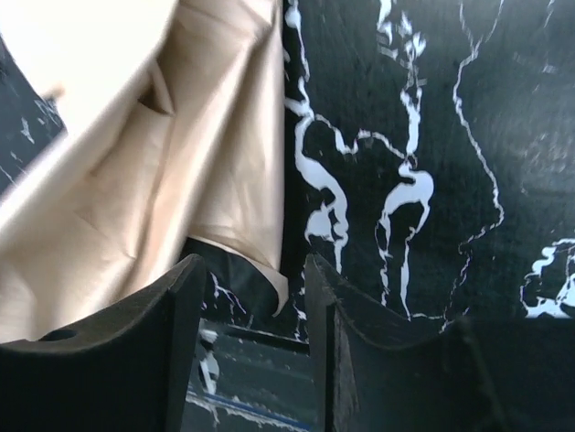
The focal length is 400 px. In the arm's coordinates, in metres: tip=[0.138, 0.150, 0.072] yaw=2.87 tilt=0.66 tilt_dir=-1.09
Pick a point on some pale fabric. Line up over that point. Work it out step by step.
Pale fabric: at (160, 171)
Spot straight below the gripper: (314, 206)
Offset right in the picture: about -0.081 m
Offset up in the picture: about 0.013 m
Picture right, in the arm's axes = (cos(yaw), sin(yaw)) = (cos(2.87), sin(2.87)) = (-0.963, 0.268)
Picture up, in the arm's axes = (-sin(yaw), cos(yaw)) = (-0.268, -0.963)
Move = offset right * picture right + offset up * picture up = -0.081 * (-0.963, 0.268) + 0.013 * (-0.268, -0.963) = (0.075, -0.034) m
Goal = tip + move = (0.138, 0.150) + (0.075, -0.034) = (0.213, 0.116) m
Distance to move = sqrt(0.075^2 + (-0.034)^2) = 0.082 m
Lined up to begin with (within 0.02 m)? 0.082 >= 0.02, so no
